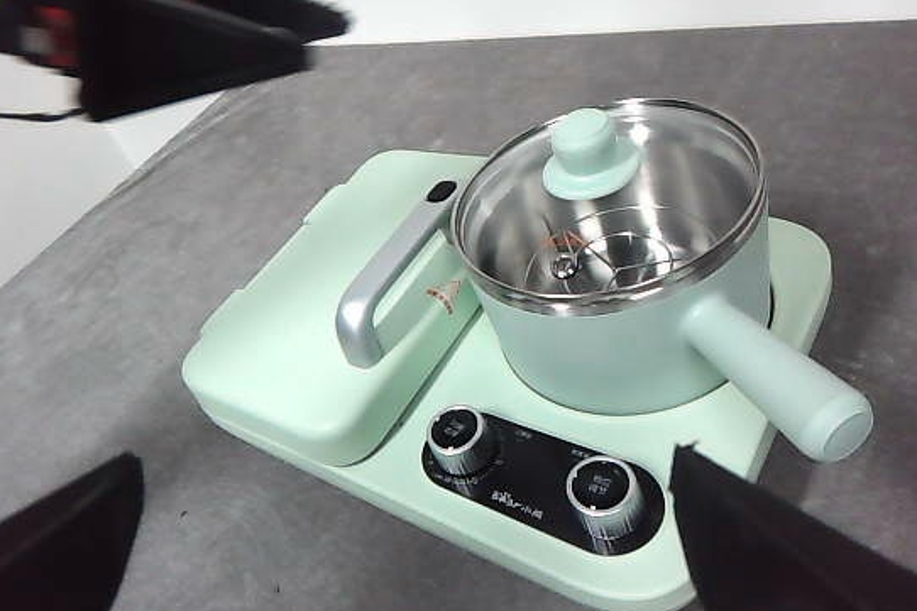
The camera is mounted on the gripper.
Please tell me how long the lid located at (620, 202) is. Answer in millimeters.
152 millimeters.

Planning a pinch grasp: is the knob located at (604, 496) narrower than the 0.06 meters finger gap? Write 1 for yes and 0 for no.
1

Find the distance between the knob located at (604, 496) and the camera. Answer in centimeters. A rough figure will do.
35 centimeters.

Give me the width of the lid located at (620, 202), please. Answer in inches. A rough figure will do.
4 inches.

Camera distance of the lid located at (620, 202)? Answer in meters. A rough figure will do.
0.38 meters.

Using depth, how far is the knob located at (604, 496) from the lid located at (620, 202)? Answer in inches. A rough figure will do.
6 inches.

